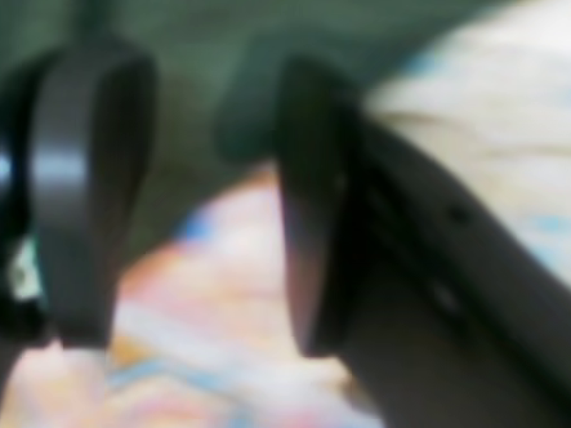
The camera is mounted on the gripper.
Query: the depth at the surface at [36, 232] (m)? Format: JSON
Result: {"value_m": 0.084}
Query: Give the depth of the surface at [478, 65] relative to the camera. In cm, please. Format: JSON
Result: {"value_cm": 13.1}
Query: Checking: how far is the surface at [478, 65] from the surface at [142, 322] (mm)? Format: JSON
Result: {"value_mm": 97}
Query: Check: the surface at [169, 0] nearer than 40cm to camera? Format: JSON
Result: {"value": true}
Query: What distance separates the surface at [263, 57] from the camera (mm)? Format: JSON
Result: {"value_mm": 149}
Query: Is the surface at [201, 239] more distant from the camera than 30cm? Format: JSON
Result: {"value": false}
